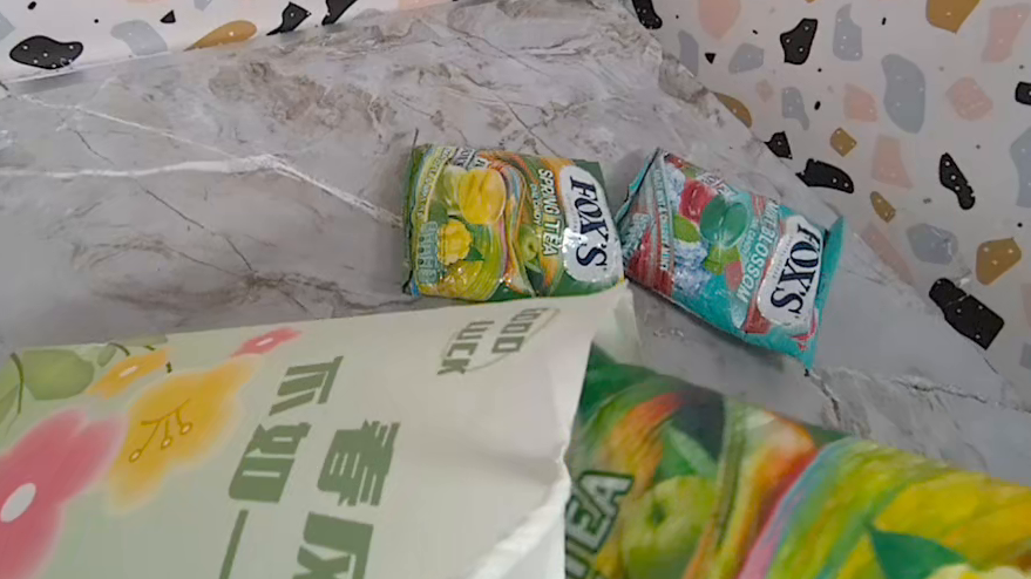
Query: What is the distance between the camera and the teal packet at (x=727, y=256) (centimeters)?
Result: Estimated at 53.2 cm.
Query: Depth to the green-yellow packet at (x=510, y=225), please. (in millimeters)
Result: Close to 510 mm.
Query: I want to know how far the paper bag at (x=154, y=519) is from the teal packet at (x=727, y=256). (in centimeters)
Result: The distance is about 44.2 cm.
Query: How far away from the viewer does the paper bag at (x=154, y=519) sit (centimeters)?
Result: It's 18.9 cm away.
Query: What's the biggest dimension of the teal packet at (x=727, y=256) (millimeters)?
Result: I'd put the teal packet at (x=727, y=256) at 143 mm.
